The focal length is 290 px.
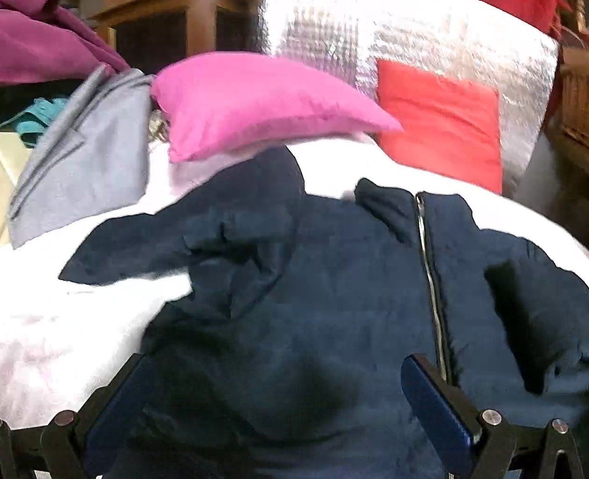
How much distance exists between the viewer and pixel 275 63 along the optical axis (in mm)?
430

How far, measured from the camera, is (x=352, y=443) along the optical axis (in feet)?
0.47

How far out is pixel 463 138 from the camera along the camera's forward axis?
25.18 inches

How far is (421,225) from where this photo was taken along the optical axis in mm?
328

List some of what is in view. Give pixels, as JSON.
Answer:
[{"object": "white bed sheet", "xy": [18, 350]}]

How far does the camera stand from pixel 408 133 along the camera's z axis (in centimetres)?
65.6

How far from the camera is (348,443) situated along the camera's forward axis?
0.14 metres

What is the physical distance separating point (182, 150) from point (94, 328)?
24.5cm

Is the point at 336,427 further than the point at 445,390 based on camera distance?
Yes

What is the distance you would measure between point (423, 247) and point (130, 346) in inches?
12.63

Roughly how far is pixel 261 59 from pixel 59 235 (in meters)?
0.43

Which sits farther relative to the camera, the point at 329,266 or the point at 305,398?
the point at 329,266

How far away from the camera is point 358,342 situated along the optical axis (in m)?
0.21

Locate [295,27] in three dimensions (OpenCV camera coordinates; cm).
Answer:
(1.6, -65.6, 70.9)

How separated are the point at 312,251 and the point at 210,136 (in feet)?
0.69

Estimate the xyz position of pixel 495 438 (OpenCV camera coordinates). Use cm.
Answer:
(5.5, 5.0, 4.8)

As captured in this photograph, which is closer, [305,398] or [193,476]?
[193,476]

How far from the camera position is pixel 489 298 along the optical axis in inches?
9.96
